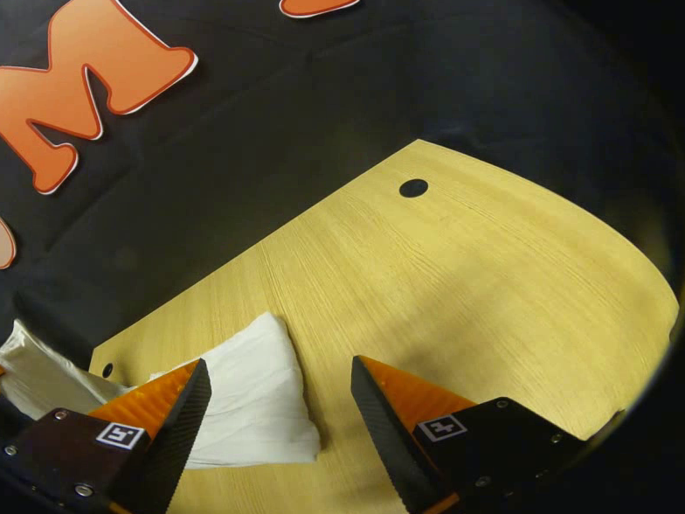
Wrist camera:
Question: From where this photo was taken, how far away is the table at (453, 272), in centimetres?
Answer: 34.1 centimetres

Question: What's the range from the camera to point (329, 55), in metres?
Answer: 0.350 metres

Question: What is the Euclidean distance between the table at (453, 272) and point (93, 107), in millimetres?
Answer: 564 millimetres

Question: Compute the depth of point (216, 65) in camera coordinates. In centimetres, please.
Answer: 28.1 centimetres

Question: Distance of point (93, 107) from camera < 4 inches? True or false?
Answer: false

